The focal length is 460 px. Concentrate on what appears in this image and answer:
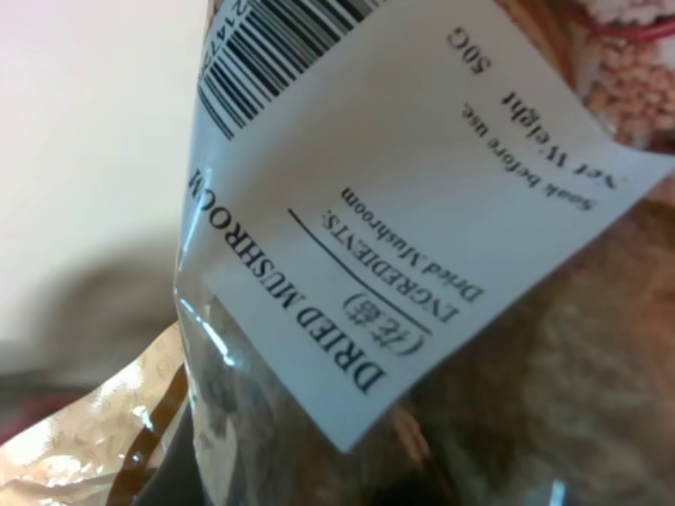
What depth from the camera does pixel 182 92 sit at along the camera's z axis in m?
0.45

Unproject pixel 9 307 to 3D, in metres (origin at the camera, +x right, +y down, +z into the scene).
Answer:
(-0.319, 0.053, 0.413)

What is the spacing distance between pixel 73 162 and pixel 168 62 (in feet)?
0.43

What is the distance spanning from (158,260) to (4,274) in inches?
6.13

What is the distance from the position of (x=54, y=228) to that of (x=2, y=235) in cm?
4.4

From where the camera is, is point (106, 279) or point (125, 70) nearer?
point (125, 70)

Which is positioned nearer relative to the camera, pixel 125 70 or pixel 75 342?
pixel 125 70

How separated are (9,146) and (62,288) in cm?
15.4

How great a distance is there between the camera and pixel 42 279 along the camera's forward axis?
0.42m

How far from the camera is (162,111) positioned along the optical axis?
1.450 feet

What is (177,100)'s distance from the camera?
448 mm

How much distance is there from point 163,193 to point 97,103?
4.59 inches

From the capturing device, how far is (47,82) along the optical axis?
1.175ft

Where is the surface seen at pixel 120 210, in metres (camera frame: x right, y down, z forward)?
(-0.226, -0.045, 0.454)

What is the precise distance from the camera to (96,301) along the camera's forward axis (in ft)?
1.57

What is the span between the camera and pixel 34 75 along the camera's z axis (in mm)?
350

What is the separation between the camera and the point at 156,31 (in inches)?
15.93

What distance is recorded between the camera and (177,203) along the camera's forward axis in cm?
49.9

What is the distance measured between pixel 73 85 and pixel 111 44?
0.162ft

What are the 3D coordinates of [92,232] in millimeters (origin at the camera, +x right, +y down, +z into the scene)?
(-249, -21, 441)
